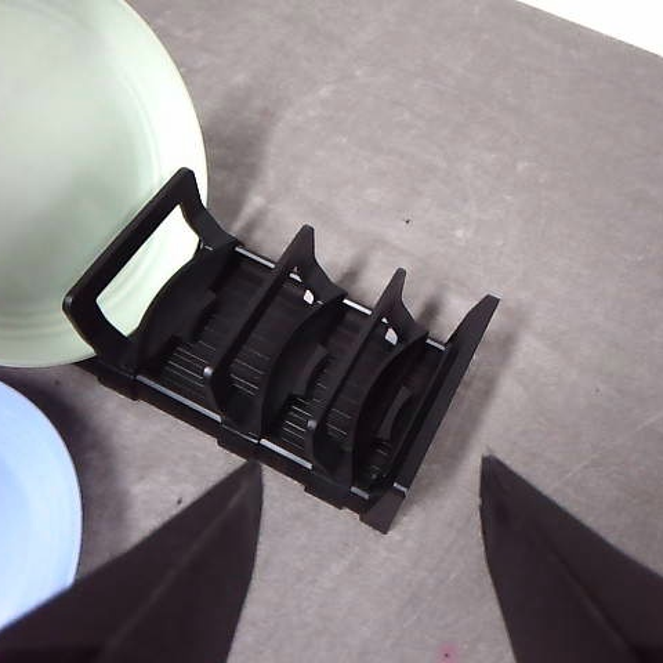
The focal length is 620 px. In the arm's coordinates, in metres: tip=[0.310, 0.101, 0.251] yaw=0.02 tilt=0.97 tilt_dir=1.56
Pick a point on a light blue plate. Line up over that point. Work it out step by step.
Light blue plate: at (2, 521)
Where the gripper would land: (344, 644)
Gap right in the picture ≈ -0.171 m
Gap up in the picture ≈ 0.049 m
Picture right, in the arm's axes = (cos(yaw), sin(yaw)) = (cos(0.02), sin(0.02)) = (1.000, 0.020)
Picture up, in the arm's axes = (-sin(yaw), cos(yaw)) = (-0.020, 1.000)
Move = gap right × picture right + gap up × picture up = -0.171 × (1.000, 0.020) + 0.049 × (-0.020, 1.000) = (-0.172, 0.046) m
New position = tip + move = (0.310, 0.101) + (-0.172, 0.046) = (0.138, 0.147) m
Distance to move = √((-0.172)² + 0.046²) = 0.178 m
Already lined up (within 0.02 m)? 0.178 ≥ 0.02, so no
